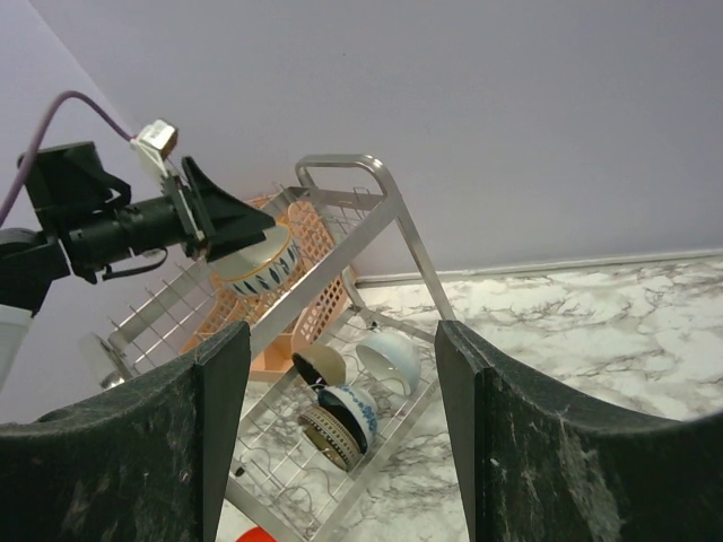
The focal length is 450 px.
Lateral shift needed to align the end effector with the bowl @ column 262, row 265? Answer: left 10.7 cm
What's the approach distance from the fingertips to the bowl @ column 262, row 265? Answer: roughly 25.8 cm
